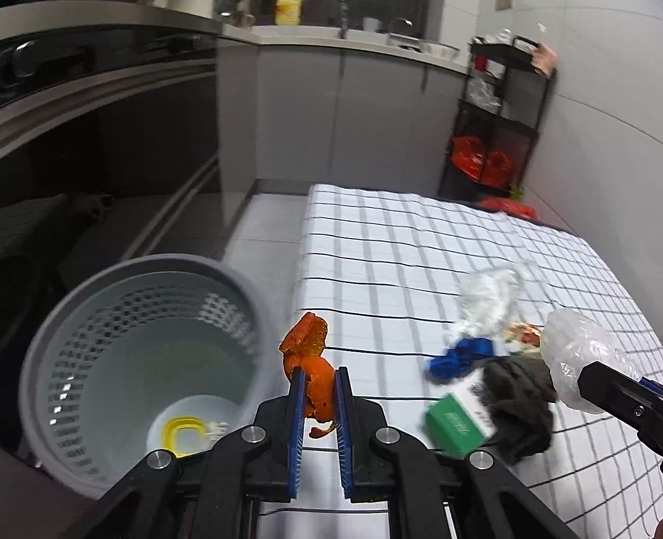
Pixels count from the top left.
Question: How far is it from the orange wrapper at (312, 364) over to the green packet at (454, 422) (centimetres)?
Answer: 14.3 centimetres

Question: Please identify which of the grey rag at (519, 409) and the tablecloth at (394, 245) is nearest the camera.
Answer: the grey rag

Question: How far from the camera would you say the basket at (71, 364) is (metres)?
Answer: 0.241 metres

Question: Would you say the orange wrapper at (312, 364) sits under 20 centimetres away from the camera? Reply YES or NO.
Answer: YES

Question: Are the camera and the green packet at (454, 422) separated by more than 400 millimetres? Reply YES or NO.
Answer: NO

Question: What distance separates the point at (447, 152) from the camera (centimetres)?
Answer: 127.9 centimetres

